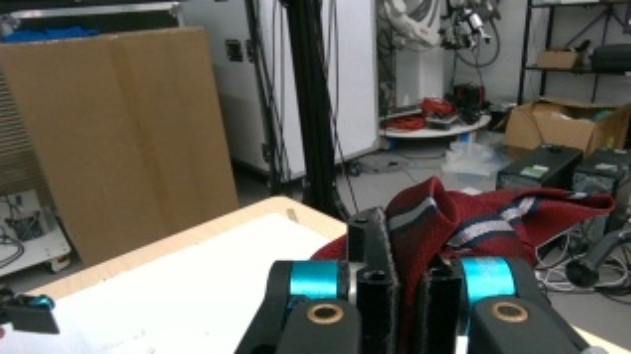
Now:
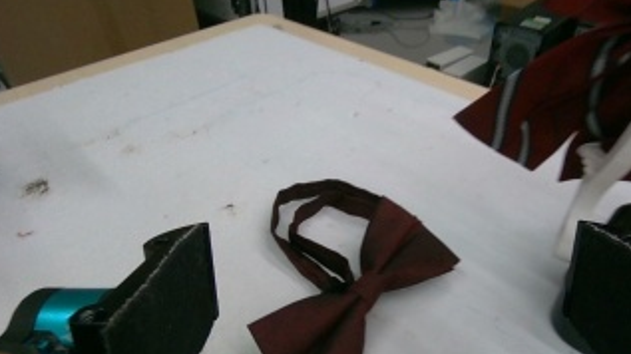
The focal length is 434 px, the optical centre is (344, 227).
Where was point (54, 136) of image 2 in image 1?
[92, 335]
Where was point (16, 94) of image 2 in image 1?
[69, 285]
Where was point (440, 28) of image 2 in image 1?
[452, 167]
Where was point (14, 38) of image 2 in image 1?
[76, 194]
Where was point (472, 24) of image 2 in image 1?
[482, 163]
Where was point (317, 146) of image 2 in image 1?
hidden
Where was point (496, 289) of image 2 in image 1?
out of view
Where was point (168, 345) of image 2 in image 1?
on the gripper
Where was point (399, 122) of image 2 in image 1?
hidden
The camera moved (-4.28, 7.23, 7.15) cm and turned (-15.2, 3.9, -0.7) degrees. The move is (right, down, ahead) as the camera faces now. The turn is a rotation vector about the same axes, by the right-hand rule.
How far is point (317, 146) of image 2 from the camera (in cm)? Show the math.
Same point in image 1: hidden, so can't triangulate
Estimated depth ≈ 35.9 cm
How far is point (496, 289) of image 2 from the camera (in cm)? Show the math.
Same point in image 1: out of view, so can't triangulate
Estimated depth ≈ 24.6 cm
